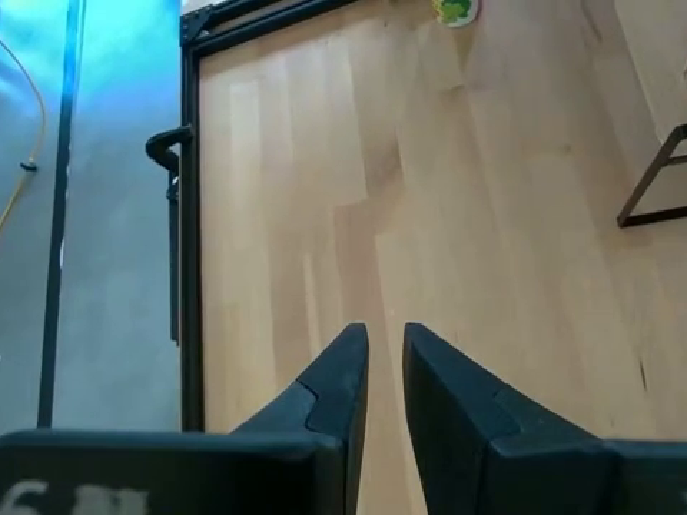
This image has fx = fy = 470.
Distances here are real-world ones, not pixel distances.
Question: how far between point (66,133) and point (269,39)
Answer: 182.7 cm.

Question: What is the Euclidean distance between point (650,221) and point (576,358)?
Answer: 16.0 cm.

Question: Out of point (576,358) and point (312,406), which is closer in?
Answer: Point (312,406).

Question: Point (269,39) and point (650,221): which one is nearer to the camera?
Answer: Point (650,221).

